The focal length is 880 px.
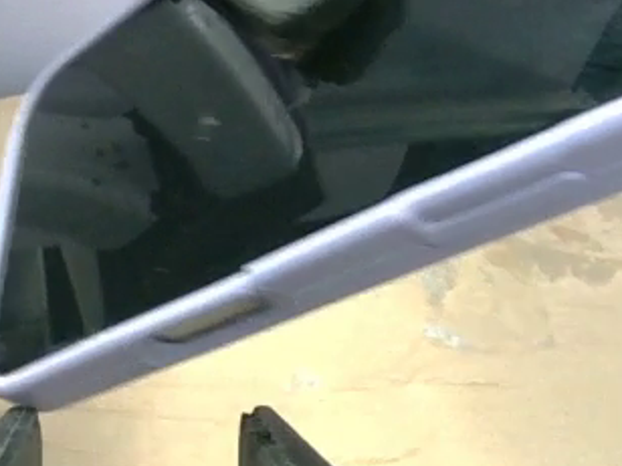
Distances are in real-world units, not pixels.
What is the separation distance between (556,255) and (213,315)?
372 millimetres

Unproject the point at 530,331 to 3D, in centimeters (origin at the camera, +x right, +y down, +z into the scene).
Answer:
(9.7, 4.6, 42.0)

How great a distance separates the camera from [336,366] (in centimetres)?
40.9

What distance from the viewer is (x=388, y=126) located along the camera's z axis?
10.8 centimetres

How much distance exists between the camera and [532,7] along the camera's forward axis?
0.105m

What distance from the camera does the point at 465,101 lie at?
4.05 inches

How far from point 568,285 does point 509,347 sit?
2.03 inches

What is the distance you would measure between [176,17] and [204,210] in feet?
0.149

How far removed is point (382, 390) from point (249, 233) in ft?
0.967

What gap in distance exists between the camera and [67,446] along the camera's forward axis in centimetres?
37.8

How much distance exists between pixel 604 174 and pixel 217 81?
0.060 m

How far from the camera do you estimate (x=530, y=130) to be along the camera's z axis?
0.313 ft

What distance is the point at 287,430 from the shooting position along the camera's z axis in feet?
0.428

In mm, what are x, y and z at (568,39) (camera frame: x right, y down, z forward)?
(26, -20, 100)

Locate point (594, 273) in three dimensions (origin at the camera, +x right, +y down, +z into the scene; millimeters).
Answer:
(132, 21, 450)

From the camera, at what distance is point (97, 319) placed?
0.123m

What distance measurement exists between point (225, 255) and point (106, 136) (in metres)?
0.045

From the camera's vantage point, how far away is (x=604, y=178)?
0.317 ft
